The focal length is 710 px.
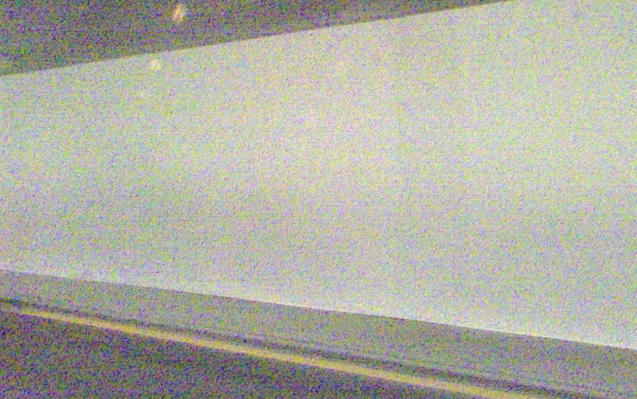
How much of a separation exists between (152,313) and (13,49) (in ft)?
18.3

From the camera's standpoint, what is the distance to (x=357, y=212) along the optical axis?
7.81m

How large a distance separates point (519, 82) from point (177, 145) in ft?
16.4

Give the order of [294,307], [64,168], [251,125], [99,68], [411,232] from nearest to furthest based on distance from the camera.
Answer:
[411,232] → [294,307] → [251,125] → [99,68] → [64,168]

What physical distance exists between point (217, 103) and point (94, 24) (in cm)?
230

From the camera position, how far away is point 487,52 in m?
6.55

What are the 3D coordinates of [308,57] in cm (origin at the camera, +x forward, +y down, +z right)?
(800, -153, -9)

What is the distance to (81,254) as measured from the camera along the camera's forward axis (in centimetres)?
1100

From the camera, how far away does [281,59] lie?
825 centimetres

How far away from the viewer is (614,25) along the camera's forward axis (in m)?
5.69

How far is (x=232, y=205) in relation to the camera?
9120 millimetres

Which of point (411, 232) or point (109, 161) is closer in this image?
point (411, 232)

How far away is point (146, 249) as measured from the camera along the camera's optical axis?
10.1 metres

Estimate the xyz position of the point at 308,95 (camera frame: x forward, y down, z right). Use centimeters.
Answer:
(814, -114, -9)

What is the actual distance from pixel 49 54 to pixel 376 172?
5.95 m

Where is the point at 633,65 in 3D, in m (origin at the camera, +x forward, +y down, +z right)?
(5.68, -1.10, 2.68)

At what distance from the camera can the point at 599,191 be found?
5986 millimetres

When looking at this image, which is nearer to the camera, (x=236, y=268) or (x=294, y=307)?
(x=294, y=307)

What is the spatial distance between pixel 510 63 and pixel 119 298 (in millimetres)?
5615

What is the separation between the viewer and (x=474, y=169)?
6.84 m

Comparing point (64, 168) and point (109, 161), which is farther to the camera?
point (64, 168)

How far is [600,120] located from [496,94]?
1.05m

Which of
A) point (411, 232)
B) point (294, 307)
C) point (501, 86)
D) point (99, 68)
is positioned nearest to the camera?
point (501, 86)
